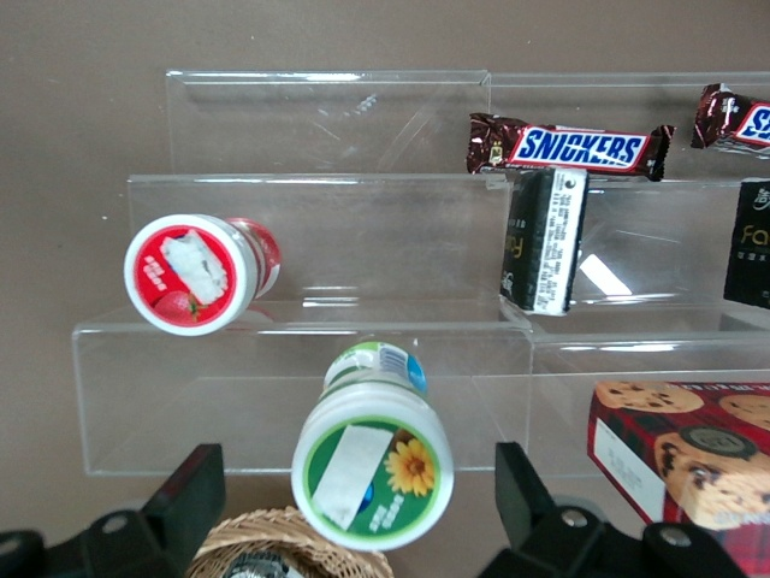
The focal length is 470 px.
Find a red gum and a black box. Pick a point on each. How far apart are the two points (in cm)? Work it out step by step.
Red gum: pixel (194, 275), depth ≈ 20.3 cm
Black box: pixel (542, 241), depth ≈ 23.5 cm
Offset across the image ≈ 16.4 cm
Depth offset = 23.5 - 20.3 = 3.2 cm
Distance = √(offset across the image² + depth offset²) = √(16.4² + 3.2²) = 16.7 cm
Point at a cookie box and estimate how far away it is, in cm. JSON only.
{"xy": [686, 452], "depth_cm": 17.1}
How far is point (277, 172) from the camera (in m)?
0.364
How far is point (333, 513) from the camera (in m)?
0.154
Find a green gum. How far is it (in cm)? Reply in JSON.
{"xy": [374, 452], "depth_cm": 15.2}
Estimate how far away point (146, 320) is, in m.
0.217
